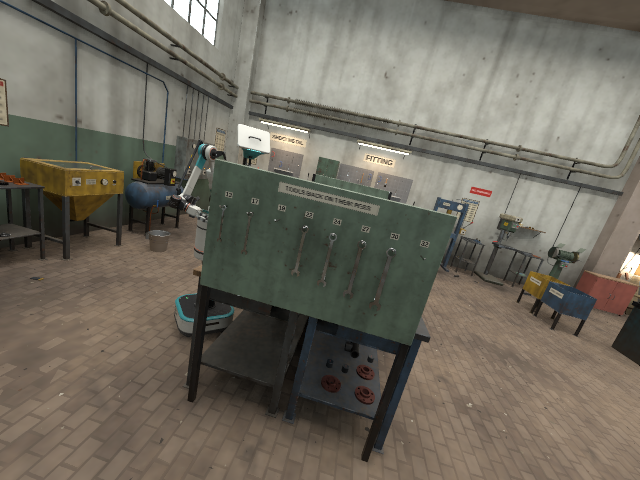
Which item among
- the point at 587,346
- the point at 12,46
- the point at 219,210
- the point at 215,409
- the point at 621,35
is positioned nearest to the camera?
the point at 219,210

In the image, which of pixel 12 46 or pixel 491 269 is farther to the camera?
pixel 491 269

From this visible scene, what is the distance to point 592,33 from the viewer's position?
5.565 m

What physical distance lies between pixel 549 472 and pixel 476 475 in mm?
604

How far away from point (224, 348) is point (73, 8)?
13.898ft

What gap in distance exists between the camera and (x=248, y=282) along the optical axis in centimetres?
144.7

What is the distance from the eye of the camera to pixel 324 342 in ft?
7.470

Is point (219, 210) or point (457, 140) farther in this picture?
point (457, 140)

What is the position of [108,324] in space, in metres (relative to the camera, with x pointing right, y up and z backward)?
(-1.776, -0.709, -2.224)

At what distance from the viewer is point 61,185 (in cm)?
282.9

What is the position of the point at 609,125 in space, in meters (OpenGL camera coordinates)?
(6.401, 2.532, -5.858)

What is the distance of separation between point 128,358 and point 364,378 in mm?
1740

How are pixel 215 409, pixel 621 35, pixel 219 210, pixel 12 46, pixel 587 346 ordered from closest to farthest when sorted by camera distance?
pixel 219 210, pixel 215 409, pixel 12 46, pixel 587 346, pixel 621 35

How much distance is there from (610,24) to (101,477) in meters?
9.830

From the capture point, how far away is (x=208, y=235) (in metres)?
1.423

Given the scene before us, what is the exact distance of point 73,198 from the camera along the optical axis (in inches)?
117.39

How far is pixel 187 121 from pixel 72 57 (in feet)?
7.289

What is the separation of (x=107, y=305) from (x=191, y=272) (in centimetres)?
104.1

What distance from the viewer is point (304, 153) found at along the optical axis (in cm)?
700.8

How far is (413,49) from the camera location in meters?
6.124

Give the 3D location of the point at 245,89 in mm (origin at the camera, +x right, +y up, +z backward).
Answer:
(-1857, 3752, -6605)

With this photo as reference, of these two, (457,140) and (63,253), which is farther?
(457,140)

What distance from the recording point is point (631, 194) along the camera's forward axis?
19.155 ft
